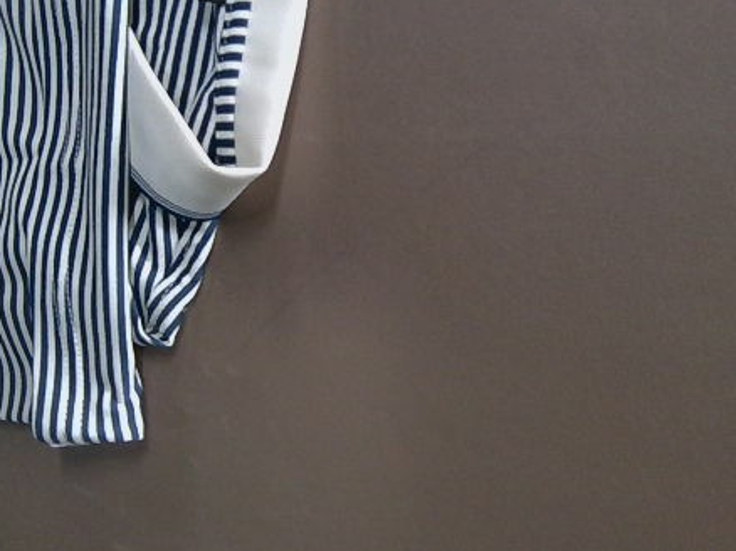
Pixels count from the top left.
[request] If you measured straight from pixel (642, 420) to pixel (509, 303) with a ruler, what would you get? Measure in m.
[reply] 0.059m.
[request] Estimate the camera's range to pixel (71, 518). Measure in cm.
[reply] 33.6cm.
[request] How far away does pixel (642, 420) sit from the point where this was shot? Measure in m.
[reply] 0.266m.
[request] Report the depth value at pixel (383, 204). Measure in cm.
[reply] 29.1cm.
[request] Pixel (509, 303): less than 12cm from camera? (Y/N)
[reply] N.
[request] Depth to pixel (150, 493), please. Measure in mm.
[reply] 324mm.
